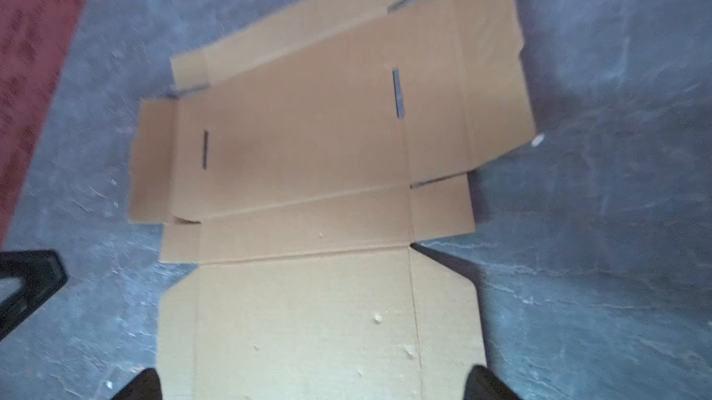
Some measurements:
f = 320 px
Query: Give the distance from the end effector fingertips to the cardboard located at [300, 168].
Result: 19.6 cm, roughly.
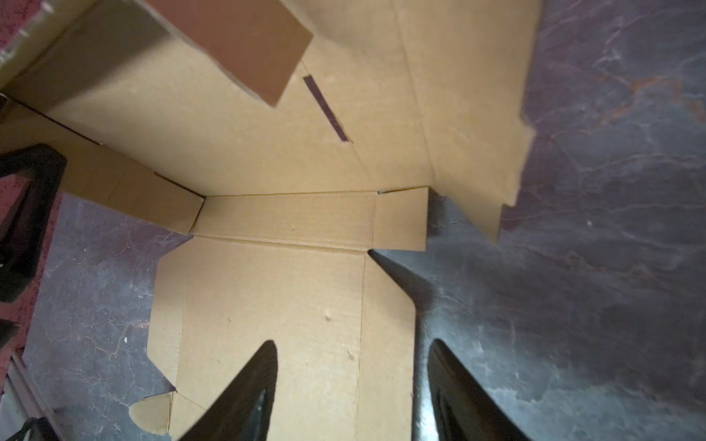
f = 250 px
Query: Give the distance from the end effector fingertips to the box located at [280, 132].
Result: 10.2 cm, roughly.
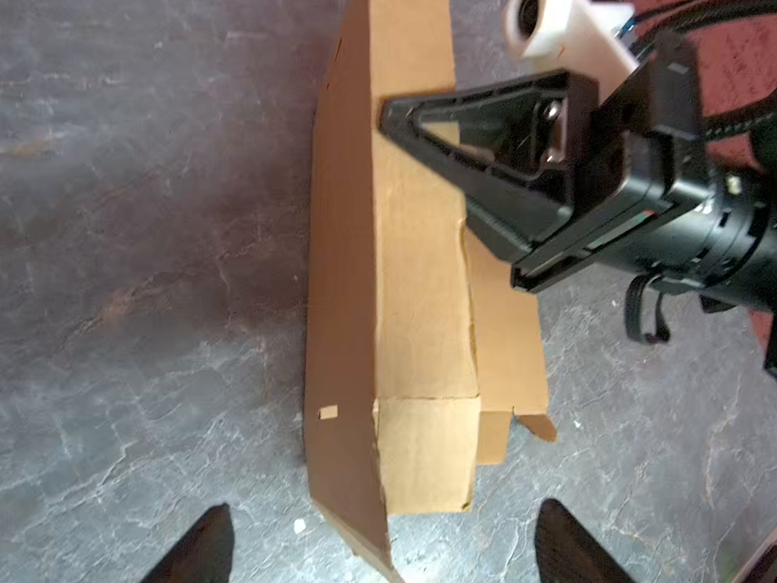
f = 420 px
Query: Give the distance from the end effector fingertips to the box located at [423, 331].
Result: 6.5 cm, roughly.
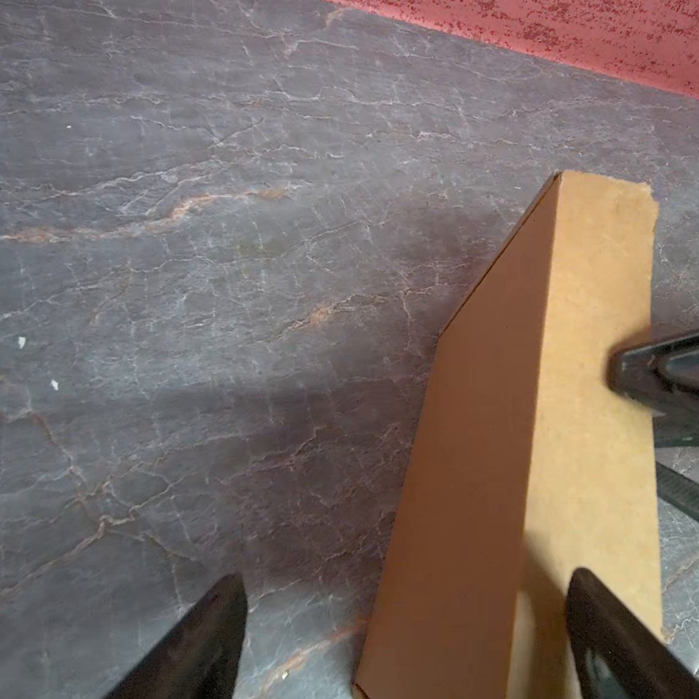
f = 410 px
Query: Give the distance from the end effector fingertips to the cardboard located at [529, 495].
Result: 4.3 cm, roughly.
